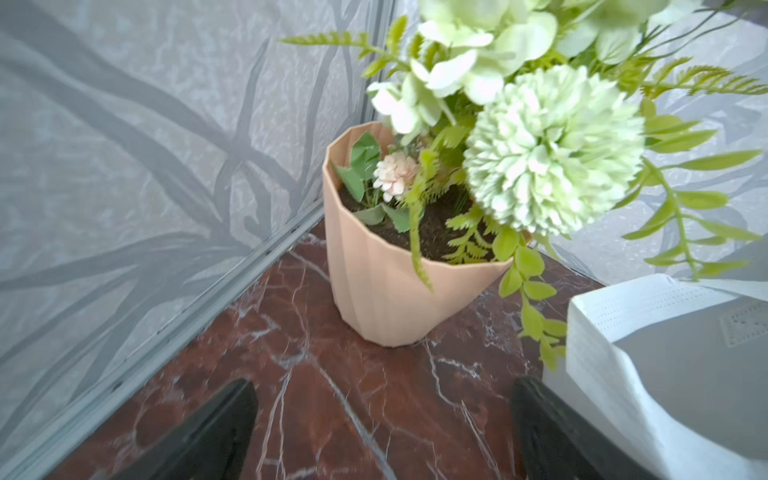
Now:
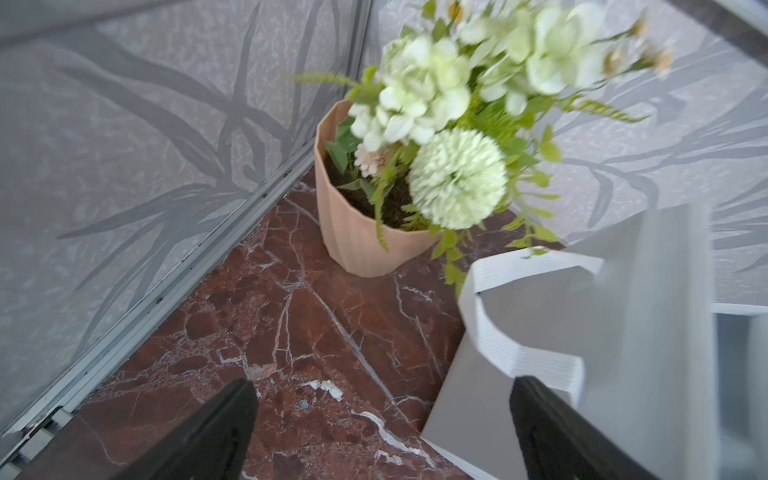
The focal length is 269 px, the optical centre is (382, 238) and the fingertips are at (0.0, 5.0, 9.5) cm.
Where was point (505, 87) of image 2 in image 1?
[594, 25]
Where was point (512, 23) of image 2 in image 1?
out of view
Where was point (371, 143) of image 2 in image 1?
[403, 121]
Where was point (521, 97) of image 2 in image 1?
[623, 34]
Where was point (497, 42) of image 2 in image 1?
out of view
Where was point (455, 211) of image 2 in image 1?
[561, 191]
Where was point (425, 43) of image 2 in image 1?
out of view
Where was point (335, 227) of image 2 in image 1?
[349, 272]
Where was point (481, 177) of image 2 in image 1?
[605, 127]
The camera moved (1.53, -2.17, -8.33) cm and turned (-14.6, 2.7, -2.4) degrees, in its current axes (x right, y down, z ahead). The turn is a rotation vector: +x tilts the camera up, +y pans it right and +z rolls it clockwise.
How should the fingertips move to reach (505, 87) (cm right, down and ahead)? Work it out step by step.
Same point in image 1: (594, 25)
Lens distortion: small
Corrected for the turn = (594, 25) rotated by (14.6, -2.7, 2.4) degrees = (642, -91)
Disparity in y = -91 - 87 = -178 px
Pixels from centre = -91 - 238 = -329 px
Depth = (focal length * move down - pixels from centre * move ahead) / disparity = (269 * (-2.17) - (-329) * (-8.33)) / (-178) = (-583.73 - 2740.57) / (-178) = -3324.3 / (-178) = 18.7 cm
Right of the camera ~ 8.5 cm
Down from the camera ~ -9.9 cm
Offset = (right, down, depth) - fingertips = (8.5, -9.9, 18.7) - (0.0, 5.0, 9.5) = (8.5, -14.9, 9.2) cm
Between the fingers? no
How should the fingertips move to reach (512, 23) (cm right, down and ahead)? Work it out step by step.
Same point in image 1: out of view, so can't triangulate
Estimated depth ~ 17.0 cm
Right of the camera ~ 8.3 cm
Down from the camera ~ -12.8 cm
Offset = (right, down, depth) - fingertips = (8.3, -12.8, 17.0) - (0.0, 5.0, 9.5) = (8.3, -17.8, 7.5) cm
Between the fingers? no
